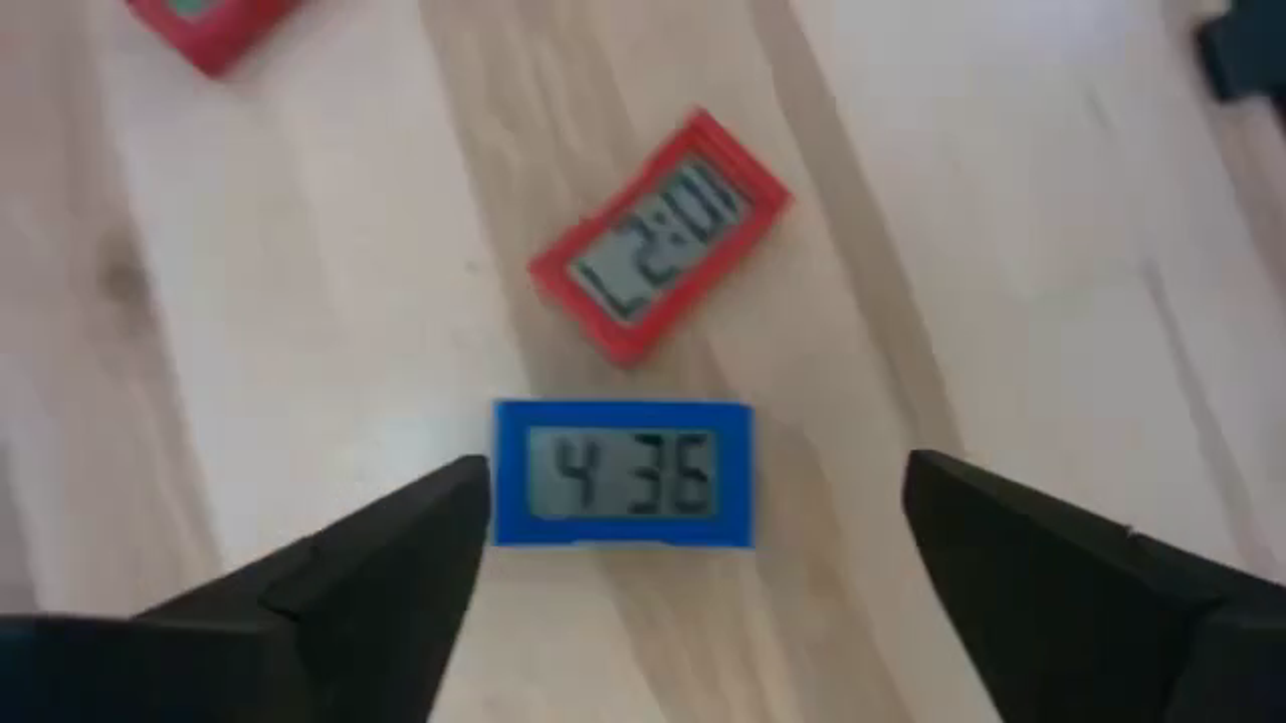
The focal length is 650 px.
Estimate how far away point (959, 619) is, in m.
0.092
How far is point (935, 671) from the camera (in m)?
0.173
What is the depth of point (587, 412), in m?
0.160
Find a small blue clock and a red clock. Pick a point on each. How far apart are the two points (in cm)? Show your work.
Small blue clock: at (617, 470), depth ≈ 16.0 cm
Red clock: at (631, 268), depth ≈ 16.7 cm
Difference in the image plane ≈ 5.1 cm
Depth difference = 16.7 − 16.0 = 0.7 cm
Straight-line distance = √(difference in the image plane² + depth difference²) = √(5.1² + 0.7²) = 5.1 cm
